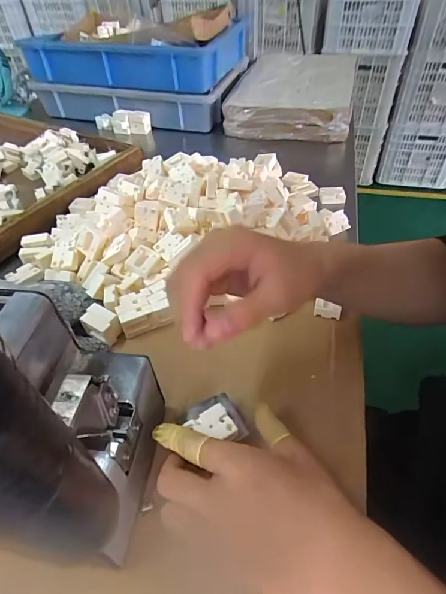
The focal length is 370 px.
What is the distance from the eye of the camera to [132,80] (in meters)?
0.74

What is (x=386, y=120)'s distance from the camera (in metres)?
1.76

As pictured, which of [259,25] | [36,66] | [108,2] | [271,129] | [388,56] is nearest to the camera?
[271,129]

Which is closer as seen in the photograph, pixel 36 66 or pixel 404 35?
pixel 36 66

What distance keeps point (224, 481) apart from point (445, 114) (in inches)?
79.54

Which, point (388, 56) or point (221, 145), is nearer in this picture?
point (221, 145)

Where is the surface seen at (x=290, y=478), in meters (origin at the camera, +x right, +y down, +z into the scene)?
(0.041, 0.109, 0.222)

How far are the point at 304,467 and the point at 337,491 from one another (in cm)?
2.2

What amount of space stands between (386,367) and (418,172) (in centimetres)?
182.4

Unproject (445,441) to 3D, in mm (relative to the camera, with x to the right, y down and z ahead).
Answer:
(289, 187, 480)

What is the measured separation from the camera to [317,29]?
1.70 m

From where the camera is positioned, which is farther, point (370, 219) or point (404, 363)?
point (370, 219)

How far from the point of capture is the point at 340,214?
0.50 metres

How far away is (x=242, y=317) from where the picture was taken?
0.755 ft

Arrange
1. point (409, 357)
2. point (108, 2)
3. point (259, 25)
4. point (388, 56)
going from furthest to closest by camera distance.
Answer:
1. point (108, 2)
2. point (388, 56)
3. point (259, 25)
4. point (409, 357)

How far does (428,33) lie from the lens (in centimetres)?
146.4

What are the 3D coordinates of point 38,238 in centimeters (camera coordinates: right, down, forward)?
(-24.1, -7.7, 48.2)

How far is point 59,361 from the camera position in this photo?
266mm

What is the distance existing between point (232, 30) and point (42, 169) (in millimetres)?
460

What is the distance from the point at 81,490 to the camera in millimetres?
131

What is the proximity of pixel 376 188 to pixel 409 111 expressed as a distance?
1.307ft

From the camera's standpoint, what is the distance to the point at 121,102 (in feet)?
2.59

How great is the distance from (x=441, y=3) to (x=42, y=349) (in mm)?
1893
